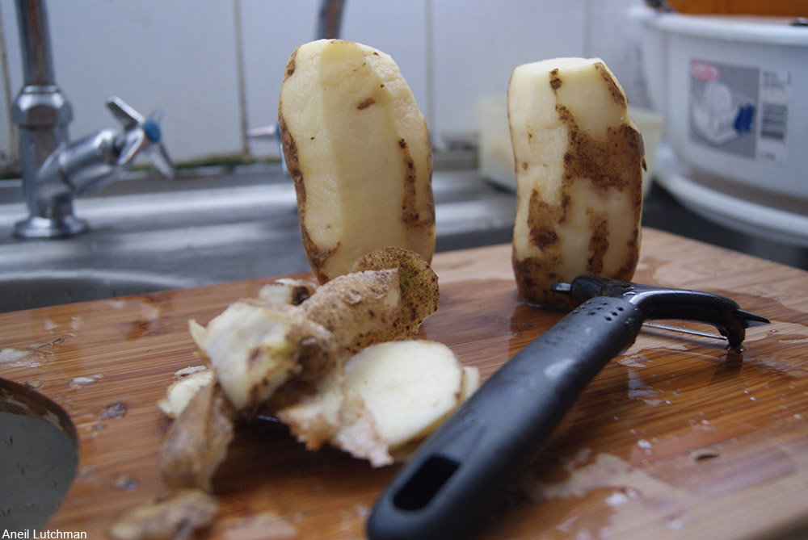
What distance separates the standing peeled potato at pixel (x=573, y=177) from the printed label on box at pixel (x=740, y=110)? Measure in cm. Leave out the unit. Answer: 21
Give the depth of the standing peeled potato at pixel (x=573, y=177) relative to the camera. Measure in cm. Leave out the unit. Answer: 53
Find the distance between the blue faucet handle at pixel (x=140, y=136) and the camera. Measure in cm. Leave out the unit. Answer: 67
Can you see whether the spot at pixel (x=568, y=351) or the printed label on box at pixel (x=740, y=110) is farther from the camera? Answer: printed label on box at pixel (x=740, y=110)
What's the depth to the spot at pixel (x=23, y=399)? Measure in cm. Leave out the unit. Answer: 49
